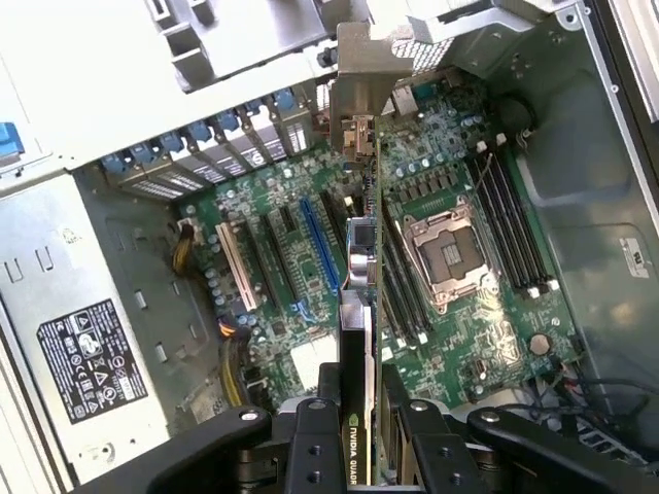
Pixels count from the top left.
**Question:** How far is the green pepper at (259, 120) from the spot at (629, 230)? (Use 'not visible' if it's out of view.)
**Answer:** not visible

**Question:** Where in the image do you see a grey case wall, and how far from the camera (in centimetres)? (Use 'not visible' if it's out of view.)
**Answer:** (587, 185), 31.1 centimetres

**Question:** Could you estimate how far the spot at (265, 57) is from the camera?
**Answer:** Judging by eye, the spot at (265, 57) is 40.5 centimetres from the camera.

